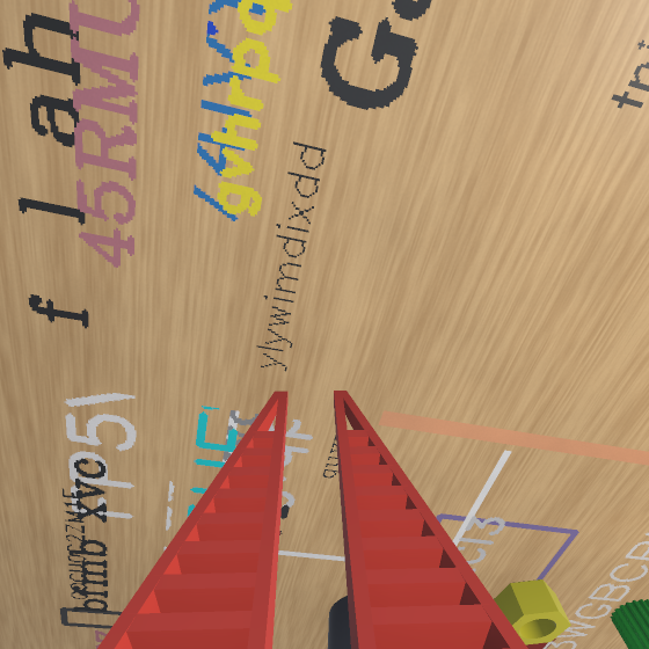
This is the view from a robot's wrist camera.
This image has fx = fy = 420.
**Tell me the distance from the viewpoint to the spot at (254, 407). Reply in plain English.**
Looks like 17.2 centimeters.

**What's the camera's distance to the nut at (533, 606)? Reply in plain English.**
It's roughly 22.7 centimeters from the lens.

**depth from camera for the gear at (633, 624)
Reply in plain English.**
I'd say 24.6 centimeters.

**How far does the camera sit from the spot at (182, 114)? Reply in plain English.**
Estimated at 12.1 centimeters.

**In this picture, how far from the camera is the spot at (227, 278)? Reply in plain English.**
Approximately 14.5 centimeters.

